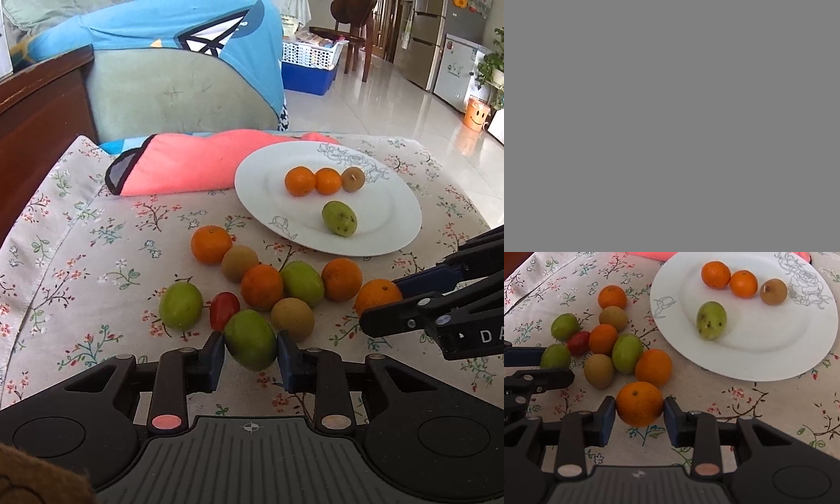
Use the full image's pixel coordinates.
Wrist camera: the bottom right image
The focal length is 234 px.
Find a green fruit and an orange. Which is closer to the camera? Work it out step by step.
Green fruit: at (555, 356), depth ≈ 19.6 cm
Orange: at (640, 401), depth ≈ 13.6 cm
Comparison: 13.6 < 19.6
Closer to the camera: orange
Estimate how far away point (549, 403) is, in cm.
21.9
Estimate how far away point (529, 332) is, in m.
0.29
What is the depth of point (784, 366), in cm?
16.5
